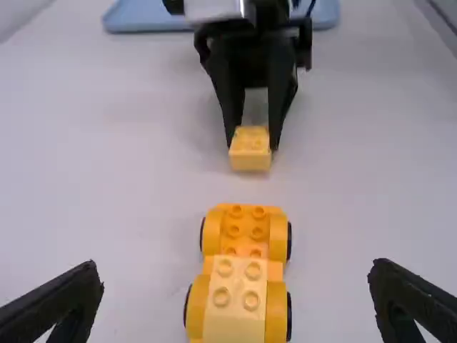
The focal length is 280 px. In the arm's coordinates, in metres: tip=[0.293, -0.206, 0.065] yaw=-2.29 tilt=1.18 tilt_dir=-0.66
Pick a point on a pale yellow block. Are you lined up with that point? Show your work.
Pale yellow block: at (235, 296)
Spot straight below the gripper: (251, 321)
Error right in the picture ≈ -0.008 m
Error up in the picture ≈ 0.013 m
Picture right, in the arm's axes = (cos(yaw), sin(yaw)) = (cos(-2.29), sin(-2.29)) = (-0.659, -0.752)
Picture up, in the arm's axes = (-sin(yaw), cos(yaw)) = (0.752, -0.659)
Move = error right × picture right + error up × picture up = -0.008 × (-0.659, -0.752) + 0.013 × (0.752, -0.659) = (0.015, -0.003) m
Target = tip + move = (0.293, -0.206) + (0.015, -0.003) = (0.308, -0.209) m
Distance to move = √(0.015² + (-0.003)²) = 0.015 m
Lined up (within 0.02 m)? 0.015 < 0.02, so yes
